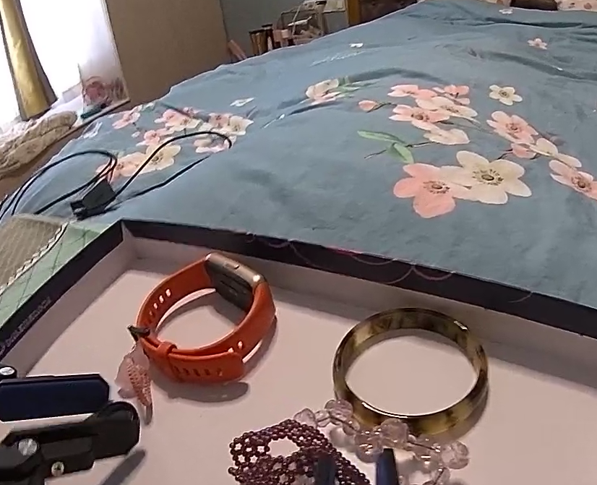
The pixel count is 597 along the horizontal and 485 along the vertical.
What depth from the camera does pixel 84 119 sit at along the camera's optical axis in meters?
2.166

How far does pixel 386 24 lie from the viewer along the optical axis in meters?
1.550

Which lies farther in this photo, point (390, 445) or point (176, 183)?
point (176, 183)

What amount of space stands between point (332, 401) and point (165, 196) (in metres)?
0.418

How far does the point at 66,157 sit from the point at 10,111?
1761 mm

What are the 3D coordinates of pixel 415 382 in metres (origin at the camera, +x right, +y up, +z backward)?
(0.046, -0.054, -0.164)

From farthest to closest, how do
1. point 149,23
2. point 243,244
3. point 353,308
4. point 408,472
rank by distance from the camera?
point 149,23
point 243,244
point 353,308
point 408,472

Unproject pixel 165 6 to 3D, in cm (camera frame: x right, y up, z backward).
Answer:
(-80.1, 143.8, -229.3)

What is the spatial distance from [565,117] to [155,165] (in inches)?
28.09

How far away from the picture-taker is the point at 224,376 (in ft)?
0.583

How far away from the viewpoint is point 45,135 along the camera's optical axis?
6.368 feet

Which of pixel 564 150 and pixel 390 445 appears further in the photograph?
pixel 564 150

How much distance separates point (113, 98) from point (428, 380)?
2621 millimetres

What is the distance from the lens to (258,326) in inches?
7.44

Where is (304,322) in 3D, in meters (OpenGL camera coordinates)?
(0.003, -0.037, -0.204)

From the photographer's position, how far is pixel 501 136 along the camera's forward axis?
525 mm

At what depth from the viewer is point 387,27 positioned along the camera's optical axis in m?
1.505

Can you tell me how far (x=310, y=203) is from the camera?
43.7cm

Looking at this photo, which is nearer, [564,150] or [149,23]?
[564,150]

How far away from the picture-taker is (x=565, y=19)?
4.365 feet

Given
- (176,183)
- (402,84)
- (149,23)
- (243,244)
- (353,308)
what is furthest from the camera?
(149,23)

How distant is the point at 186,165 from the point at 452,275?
0.630 m

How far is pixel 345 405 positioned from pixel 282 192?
0.328 meters
